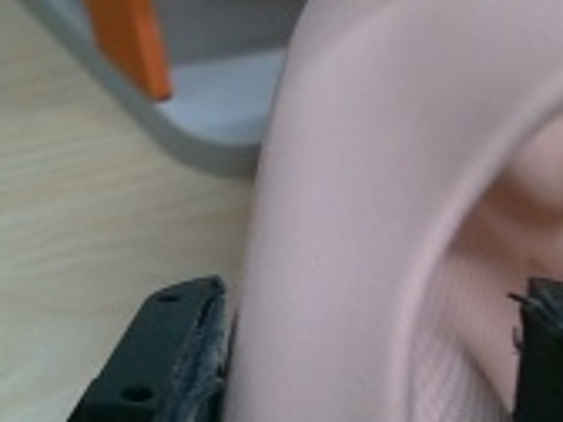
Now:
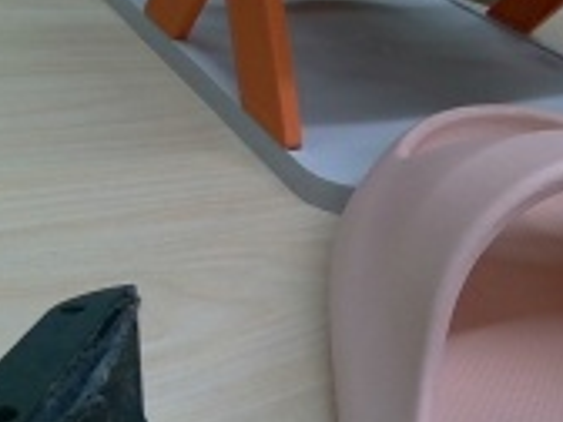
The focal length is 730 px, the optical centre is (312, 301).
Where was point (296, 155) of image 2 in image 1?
[166, 107]
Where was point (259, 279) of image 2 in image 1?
[130, 276]
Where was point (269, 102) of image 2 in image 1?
[127, 40]
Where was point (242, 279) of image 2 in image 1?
[109, 279]
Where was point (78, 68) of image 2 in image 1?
out of view
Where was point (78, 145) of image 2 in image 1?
out of view
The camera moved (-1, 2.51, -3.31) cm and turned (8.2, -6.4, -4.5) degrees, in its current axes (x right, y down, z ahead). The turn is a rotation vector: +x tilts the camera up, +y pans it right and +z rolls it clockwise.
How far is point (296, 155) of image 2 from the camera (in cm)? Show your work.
Match in image 1: (166, 107)
Lens distortion: small
Corrected for the turn = (166, 107) rotated by (-8.2, 6.4, 4.5) degrees = (263, 210)
Shift in y = 210 - 155 = 55 px
Pixels from centre = 210 - 301 = -91 px
Depth = (focal length × move down - pixels from centre × move ahead) / shift = (730 × 2.51 - (-91) × (-3.31)) / 55 = (1832.3 - 301.21) / 55 = 1531.09 / 55 = 27.8 cm
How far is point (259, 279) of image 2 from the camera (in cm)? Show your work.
Match in image 1: (130, 276)
Lens distortion: small
Corrected for the turn = (130, 276) rotated by (-8.2, 6.4, 4.5) degrees = (212, 369)
Shift in y = 369 - 279 = 90 px
Pixels from centre = 369 - 301 = 68 px
Depth = (focal length × move down - pixels from centre × move ahead) / shift = (730 × 2.51 - 68 × (-3.31)) / 90 = (1832.3 - (-225.08)) / 90 = 2057.38 / 90 = 22.9 cm
